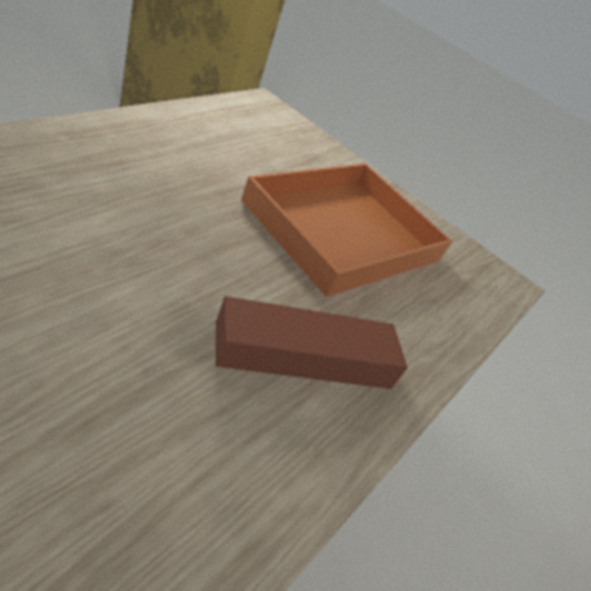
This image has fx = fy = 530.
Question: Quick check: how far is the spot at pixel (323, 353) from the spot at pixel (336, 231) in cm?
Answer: 33.5

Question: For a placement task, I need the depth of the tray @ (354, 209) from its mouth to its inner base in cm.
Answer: 4.3

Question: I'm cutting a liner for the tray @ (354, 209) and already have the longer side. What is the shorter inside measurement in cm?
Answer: 23.0

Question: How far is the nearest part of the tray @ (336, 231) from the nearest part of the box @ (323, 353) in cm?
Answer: 8.2

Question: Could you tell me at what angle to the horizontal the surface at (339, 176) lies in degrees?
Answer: 89

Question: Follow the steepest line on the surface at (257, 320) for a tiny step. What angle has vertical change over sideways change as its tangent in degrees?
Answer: 0

